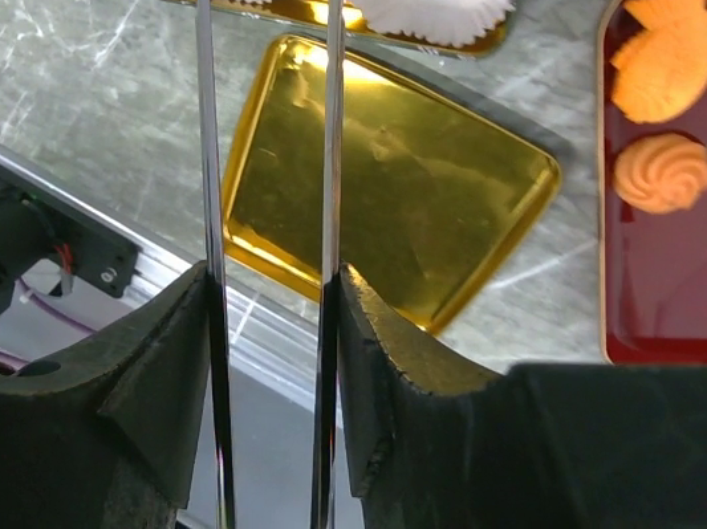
Q1. Which direction in the picture, left or right, would the round orange cookie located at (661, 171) travel if it were pushed directly away from the gripper?
a. left b. right
A1. b

Q2. Cropping away the half of the image with the round orange cookie, which half would be kept, left or right?
a. right b. left
A2. b

